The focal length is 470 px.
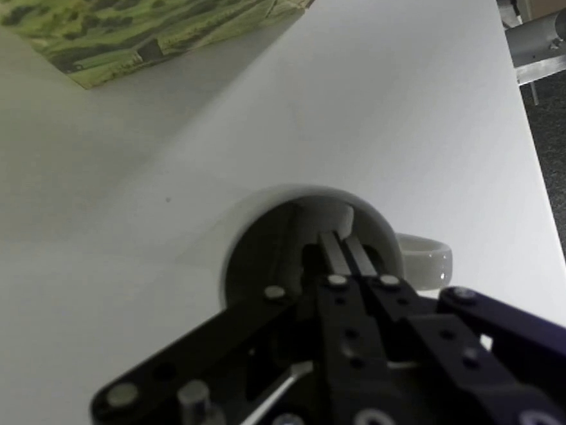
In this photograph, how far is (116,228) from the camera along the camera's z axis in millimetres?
260

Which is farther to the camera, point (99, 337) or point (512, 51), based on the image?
point (512, 51)

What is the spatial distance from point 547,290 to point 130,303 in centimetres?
26.0

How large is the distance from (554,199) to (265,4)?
149.6 cm

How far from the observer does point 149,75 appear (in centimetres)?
25.3

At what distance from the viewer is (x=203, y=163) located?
0.868 ft

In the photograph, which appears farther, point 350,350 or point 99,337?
point 99,337

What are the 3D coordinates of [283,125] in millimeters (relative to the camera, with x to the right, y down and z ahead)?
(0, -50, 270)

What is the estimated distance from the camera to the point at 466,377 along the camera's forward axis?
9.1 cm

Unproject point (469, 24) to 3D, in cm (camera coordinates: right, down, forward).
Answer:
(10.8, -11.0, 28.1)

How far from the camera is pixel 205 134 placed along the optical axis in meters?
0.263

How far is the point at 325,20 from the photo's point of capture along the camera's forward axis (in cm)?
26.8

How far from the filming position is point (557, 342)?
11.0 centimetres

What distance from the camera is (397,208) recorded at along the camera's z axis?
0.288 meters

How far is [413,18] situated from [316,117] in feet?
0.263

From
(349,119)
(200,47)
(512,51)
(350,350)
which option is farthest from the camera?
(512,51)

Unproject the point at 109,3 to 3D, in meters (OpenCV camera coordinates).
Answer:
(-0.052, -0.063, 0.139)

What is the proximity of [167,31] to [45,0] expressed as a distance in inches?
2.86

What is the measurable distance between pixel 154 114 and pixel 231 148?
0.046 m

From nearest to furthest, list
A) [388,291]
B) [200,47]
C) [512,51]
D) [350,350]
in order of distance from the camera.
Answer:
[350,350] → [388,291] → [200,47] → [512,51]

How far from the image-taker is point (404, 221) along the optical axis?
290mm

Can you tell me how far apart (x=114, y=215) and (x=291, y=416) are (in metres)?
0.200

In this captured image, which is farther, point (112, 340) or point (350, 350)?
point (112, 340)
